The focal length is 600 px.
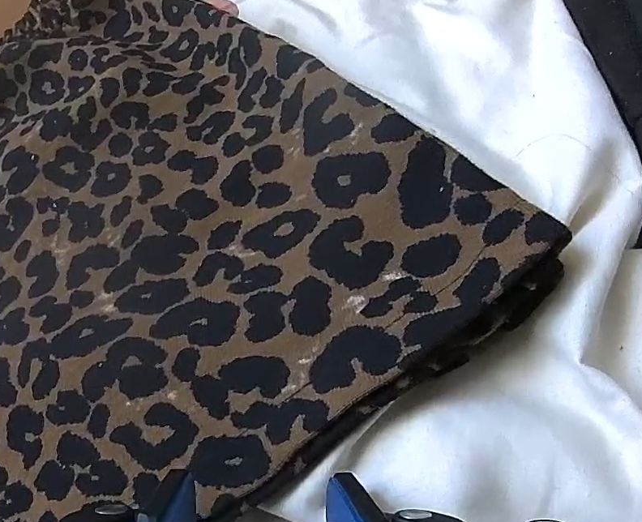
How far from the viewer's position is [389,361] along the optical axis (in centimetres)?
16.5

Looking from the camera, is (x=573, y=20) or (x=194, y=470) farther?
(x=573, y=20)

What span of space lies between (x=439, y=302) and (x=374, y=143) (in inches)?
2.76

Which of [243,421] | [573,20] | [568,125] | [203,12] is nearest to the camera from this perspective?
[243,421]

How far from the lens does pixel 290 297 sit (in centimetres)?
19.7

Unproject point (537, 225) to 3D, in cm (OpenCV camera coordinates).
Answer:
(6.1, -1.1, 16.5)

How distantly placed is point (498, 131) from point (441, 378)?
0.105m

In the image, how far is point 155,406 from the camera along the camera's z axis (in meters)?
0.190

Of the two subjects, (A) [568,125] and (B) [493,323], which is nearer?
(B) [493,323]

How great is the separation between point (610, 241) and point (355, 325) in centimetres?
8.4

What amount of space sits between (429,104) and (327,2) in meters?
0.110

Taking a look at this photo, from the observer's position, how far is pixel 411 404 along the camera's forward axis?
16.9cm

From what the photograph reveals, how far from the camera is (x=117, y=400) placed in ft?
0.644

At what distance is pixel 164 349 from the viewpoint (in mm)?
203

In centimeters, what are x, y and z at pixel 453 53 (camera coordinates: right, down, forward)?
(6.1, -9.5, 26.0)

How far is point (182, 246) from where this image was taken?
0.237m

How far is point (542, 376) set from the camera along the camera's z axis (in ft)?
0.535

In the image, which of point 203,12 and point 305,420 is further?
point 203,12

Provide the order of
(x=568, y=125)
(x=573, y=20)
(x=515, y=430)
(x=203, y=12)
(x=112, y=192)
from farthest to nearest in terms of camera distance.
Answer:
(x=203, y=12)
(x=112, y=192)
(x=573, y=20)
(x=568, y=125)
(x=515, y=430)

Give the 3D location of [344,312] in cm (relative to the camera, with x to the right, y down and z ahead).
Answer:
(0.7, 1.5, 18.3)

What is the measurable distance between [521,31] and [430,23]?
46 millimetres

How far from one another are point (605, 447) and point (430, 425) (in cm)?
5.0

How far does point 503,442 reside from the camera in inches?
5.94
